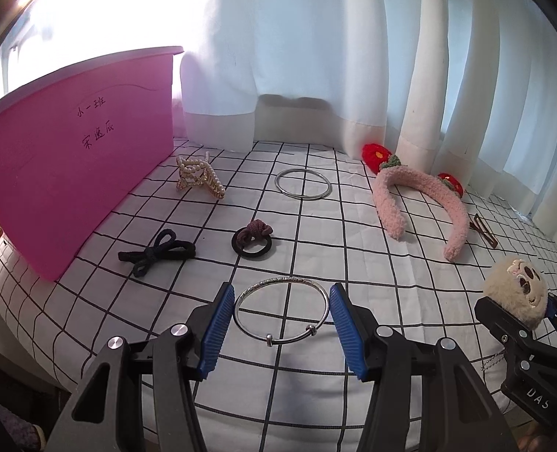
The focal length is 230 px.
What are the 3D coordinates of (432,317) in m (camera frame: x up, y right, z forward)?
(-0.079, 0.135, 0.152)

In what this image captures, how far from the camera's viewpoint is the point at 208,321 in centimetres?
7.9

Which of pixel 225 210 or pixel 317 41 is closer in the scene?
pixel 225 210

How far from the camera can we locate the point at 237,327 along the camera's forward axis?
14.8 centimetres

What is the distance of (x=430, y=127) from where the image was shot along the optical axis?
9.84 inches

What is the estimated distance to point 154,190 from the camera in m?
0.269

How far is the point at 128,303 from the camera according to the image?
0.149 metres

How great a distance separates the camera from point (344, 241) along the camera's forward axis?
21.7cm

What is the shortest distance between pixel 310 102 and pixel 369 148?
135 mm

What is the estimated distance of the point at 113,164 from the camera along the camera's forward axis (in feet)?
0.682

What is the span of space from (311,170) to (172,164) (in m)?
0.215

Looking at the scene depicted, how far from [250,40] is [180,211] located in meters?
0.272

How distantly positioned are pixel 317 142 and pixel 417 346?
15.42 inches

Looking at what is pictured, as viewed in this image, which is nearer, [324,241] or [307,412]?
[307,412]

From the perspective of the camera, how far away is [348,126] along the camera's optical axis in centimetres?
33.3

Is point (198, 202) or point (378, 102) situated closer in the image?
point (198, 202)

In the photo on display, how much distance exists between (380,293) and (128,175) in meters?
0.320

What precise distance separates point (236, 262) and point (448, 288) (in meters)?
0.212

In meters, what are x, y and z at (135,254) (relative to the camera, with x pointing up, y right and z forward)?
(-0.026, -0.132, 0.176)

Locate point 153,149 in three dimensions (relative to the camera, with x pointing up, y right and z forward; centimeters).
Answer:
(11.5, -18.7, 28.6)

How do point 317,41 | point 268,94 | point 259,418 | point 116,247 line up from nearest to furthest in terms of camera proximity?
point 259,418 < point 116,247 < point 317,41 < point 268,94

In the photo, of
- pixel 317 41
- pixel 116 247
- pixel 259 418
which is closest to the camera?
pixel 259 418

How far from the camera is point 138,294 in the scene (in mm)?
157
